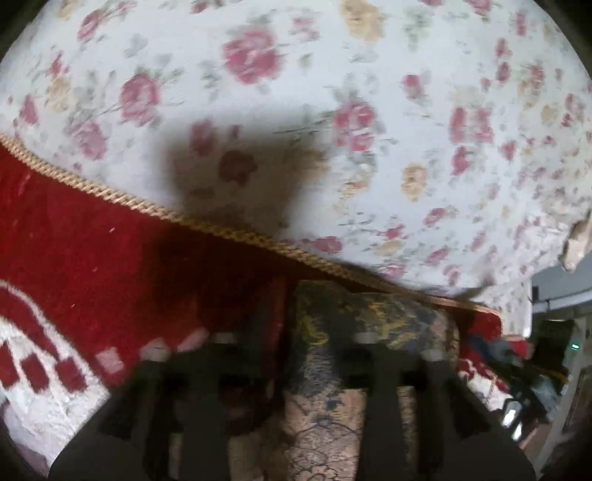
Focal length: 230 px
The surface at (279,145) and the surface at (237,115): distance? Roughly is fine. Reply in plain English. Answer: The actual distance between the surface at (279,145) and the surface at (237,115) is close to 3 centimetres.
Camera-wise, the surface at (237,115) or the surface at (414,195), which is closer? Reply in plain English. Answer: Looking at the surface at (237,115) and the surface at (414,195), what sits nearer the lens is the surface at (237,115).
What's the depth of the surface at (179,316) in this frame? Roughly is fine. Reply in plain English. Answer: The camera's distance to the surface at (179,316) comes out to 12 centimetres.
Tell me how far into the scene the surface at (473,304) sits, measured from the camera. Roughly is fine. Reply in plain English. Answer: In this image, the depth of the surface at (473,304) is roughly 30 centimetres.
Give me the range from the camera to the surface at (160,308). Roughly is fine. Reply in plain English. Answer: The camera sees the surface at (160,308) at a depth of 12 centimetres.
distance from the surface at (160,308) to the surface at (383,140)? Roughly is fine. Reply in plain English. Answer: Going straight from the surface at (160,308) to the surface at (383,140) covers 16 centimetres.
